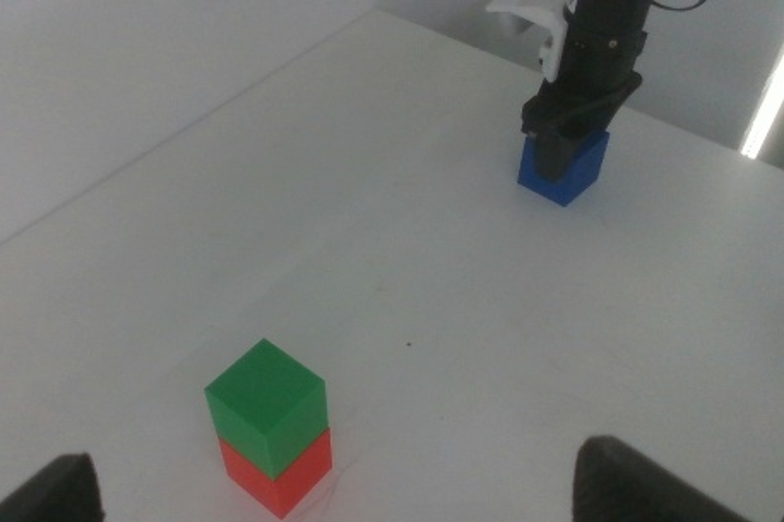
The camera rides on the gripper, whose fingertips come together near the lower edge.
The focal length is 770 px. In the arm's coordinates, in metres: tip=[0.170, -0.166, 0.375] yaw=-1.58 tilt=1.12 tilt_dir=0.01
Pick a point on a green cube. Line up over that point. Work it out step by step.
Green cube: at (267, 396)
Spot straight below the gripper: below the image
Offset right in the image: about -0.044 m
Offset up in the image: about 0.210 m
Image right, in the arm's axes = (cos(yaw), sin(yaw)) = (cos(-1.58), sin(-1.58)) = (-0.009, -1.000)
Image up, in the arm's axes = (-sin(yaw), cos(yaw)) = (1.000, -0.009)
Move = offset right * image right + offset up * image up = -0.044 * (-0.009, -1.000) + 0.210 * (1.000, -0.009) = (0.210, 0.042) m
Goal = tip + move = (0.170, -0.166) + (0.210, 0.042) = (0.380, -0.124) m
Length of the move = sqrt(0.210^2 + 0.042^2) = 0.214 m
Lined up already (within 0.02 m)? 0.214 >= 0.02, so no
